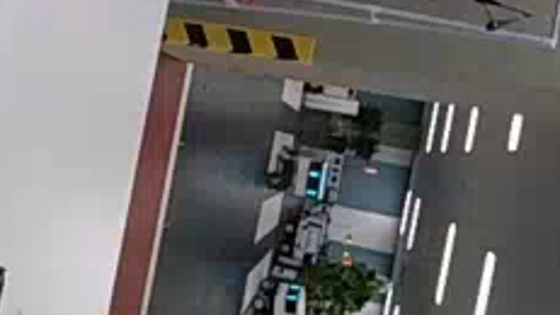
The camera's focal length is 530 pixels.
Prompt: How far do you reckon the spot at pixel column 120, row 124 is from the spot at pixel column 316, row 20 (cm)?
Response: 164 cm

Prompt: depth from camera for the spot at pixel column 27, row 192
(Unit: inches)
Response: 15 in

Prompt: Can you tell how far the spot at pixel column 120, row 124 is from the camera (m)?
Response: 0.51 m

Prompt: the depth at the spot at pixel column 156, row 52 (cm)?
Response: 56 cm

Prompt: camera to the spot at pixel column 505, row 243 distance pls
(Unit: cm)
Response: 580 cm

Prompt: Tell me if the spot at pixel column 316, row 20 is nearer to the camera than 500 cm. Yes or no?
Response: yes

